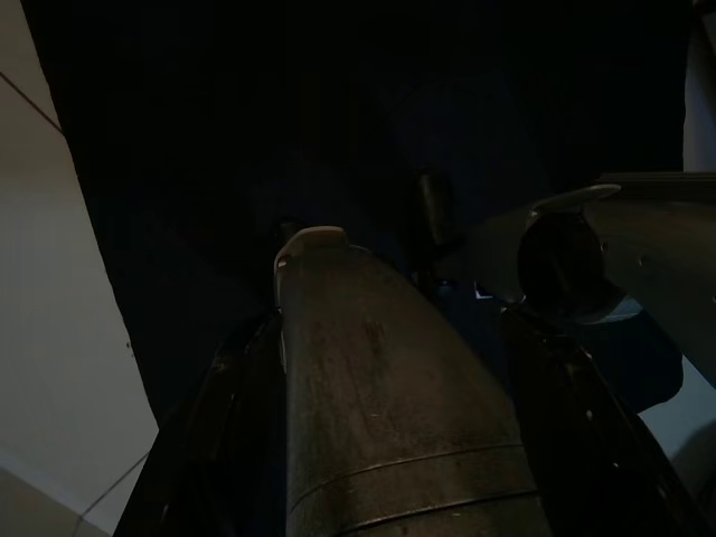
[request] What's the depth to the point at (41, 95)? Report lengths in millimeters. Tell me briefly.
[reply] Close to 501 millimeters.
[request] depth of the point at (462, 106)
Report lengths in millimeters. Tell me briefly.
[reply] It's about 648 millimeters away.
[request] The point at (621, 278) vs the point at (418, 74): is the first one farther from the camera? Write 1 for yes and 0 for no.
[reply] 0
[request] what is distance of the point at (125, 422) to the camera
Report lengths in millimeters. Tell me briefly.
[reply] Around 577 millimeters.
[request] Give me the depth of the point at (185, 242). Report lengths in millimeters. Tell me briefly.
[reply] Depth: 565 millimeters.
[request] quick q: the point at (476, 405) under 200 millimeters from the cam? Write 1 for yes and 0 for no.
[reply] 1
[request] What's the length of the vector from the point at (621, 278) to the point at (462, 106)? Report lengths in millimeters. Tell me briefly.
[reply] Somewhere around 454 millimeters.
